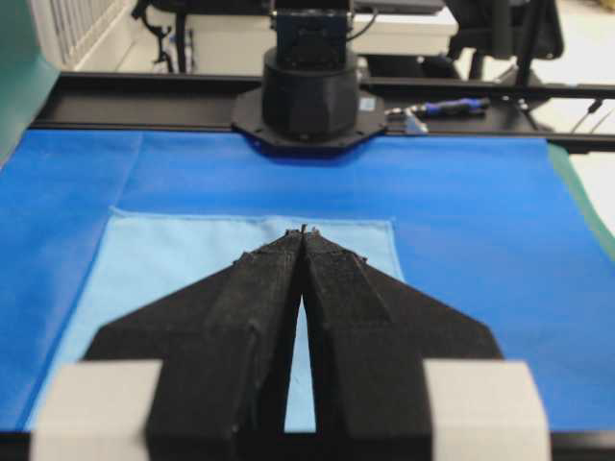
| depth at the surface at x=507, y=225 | 64.8 centimetres |
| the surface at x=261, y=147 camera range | 79.3 centimetres |
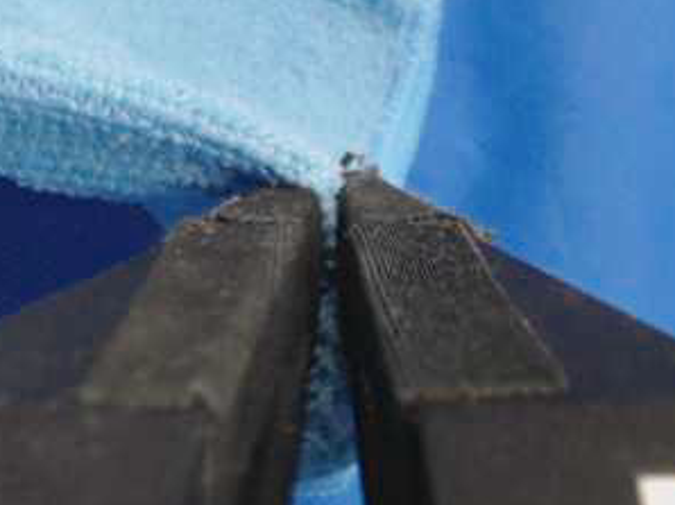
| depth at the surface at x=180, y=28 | 19.2 centimetres |
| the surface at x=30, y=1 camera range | 18.8 centimetres |
